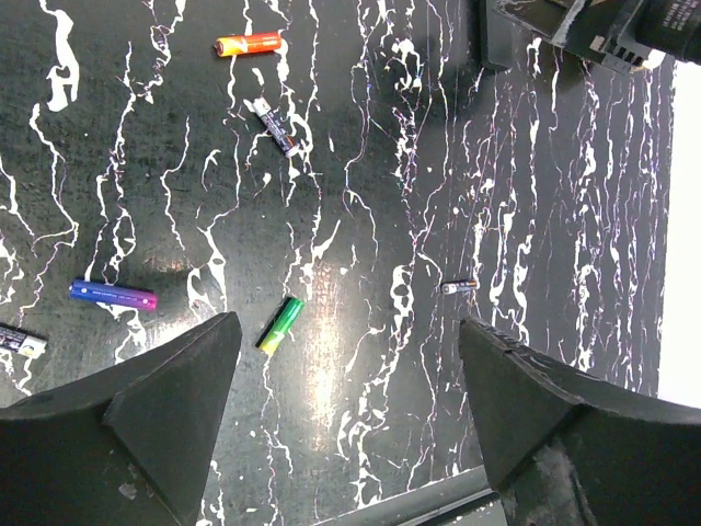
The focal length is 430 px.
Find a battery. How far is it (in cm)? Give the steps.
Location: (274, 125)
Edge pixels: (256, 99), (295, 155)
Size in pixels = √((295 - 256)² + (155 - 99)²) = 68 px
Physical size ≈ 4.3 cm
Depth = focal length · physical size / size in pixels = 430 · 4.3 / 68 = 27.2 cm
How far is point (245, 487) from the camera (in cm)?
29.2
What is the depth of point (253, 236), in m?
0.288
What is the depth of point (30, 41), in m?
0.216
